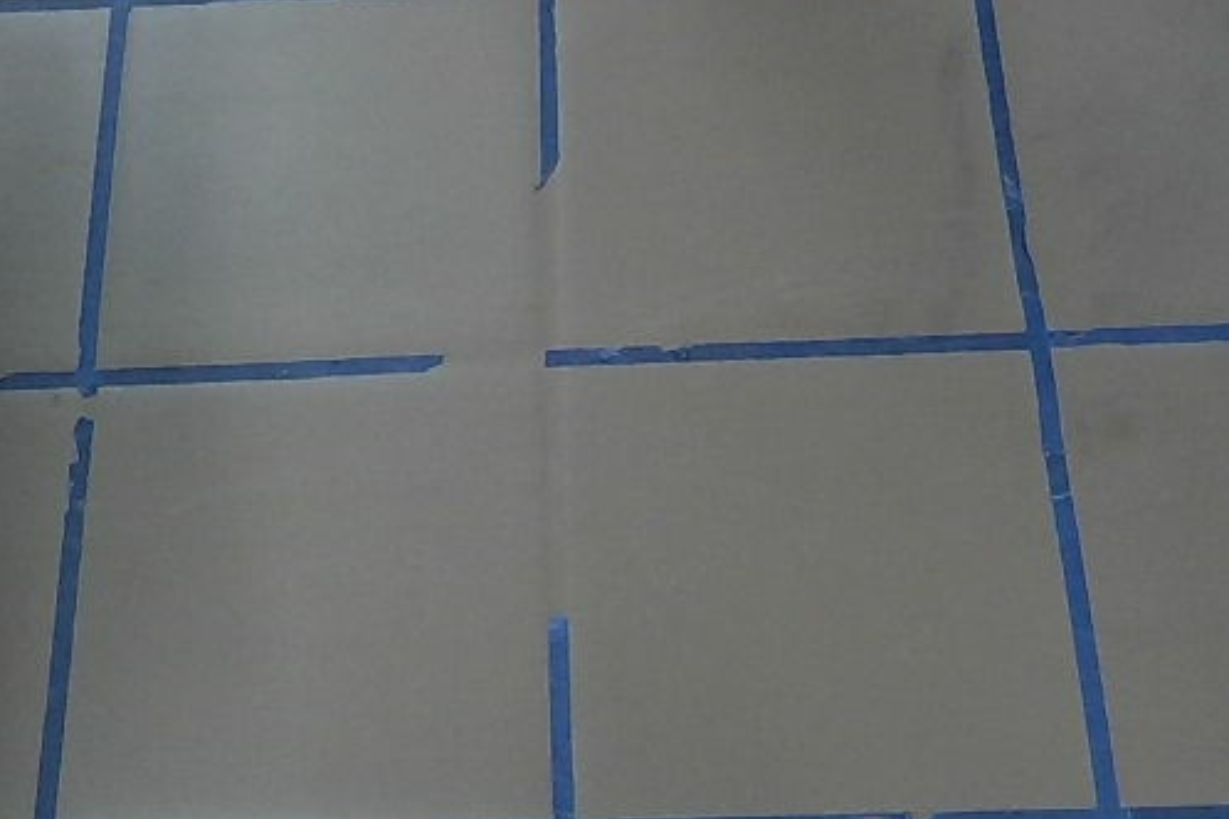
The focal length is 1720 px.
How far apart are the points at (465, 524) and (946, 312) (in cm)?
27.0
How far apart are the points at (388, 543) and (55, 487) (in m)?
0.172
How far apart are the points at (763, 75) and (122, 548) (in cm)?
42.7
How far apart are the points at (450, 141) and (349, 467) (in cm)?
19.7
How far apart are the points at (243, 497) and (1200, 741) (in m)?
0.469
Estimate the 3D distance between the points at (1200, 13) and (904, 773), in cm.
45.8
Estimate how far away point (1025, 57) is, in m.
0.944
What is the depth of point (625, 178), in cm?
92.6
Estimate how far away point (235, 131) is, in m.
0.949
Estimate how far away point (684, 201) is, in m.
0.917
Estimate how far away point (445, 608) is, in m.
0.833
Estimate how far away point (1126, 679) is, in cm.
80.0
